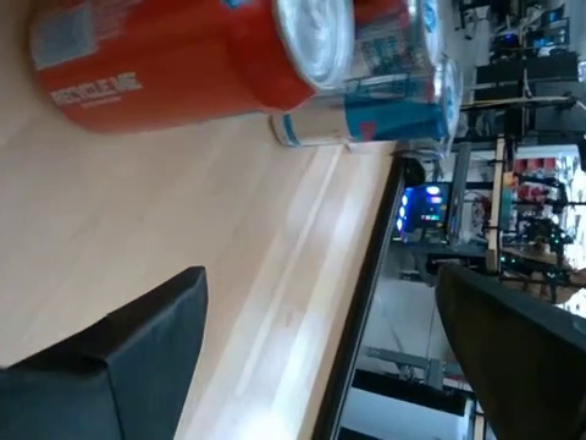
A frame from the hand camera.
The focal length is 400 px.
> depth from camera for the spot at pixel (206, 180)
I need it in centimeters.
26cm
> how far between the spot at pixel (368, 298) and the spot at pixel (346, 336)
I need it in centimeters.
6cm
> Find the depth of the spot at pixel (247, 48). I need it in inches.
5in
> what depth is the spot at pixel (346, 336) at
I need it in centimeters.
47cm
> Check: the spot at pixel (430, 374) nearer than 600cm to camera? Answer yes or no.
Yes
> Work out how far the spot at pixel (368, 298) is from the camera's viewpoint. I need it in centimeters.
49cm
